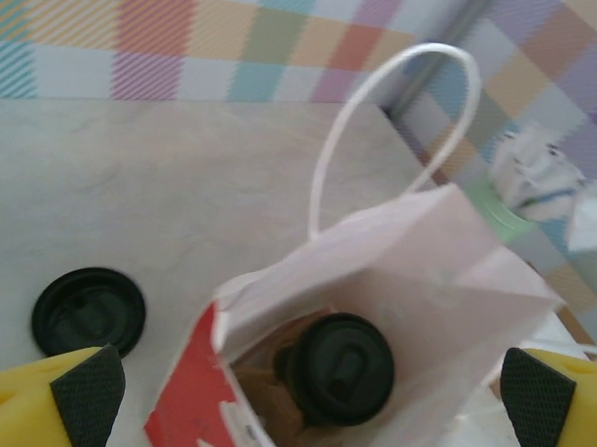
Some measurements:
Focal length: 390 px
Is the loose round black plastic lid within a radius of 10 inches around the gripper fingertips?
=> no
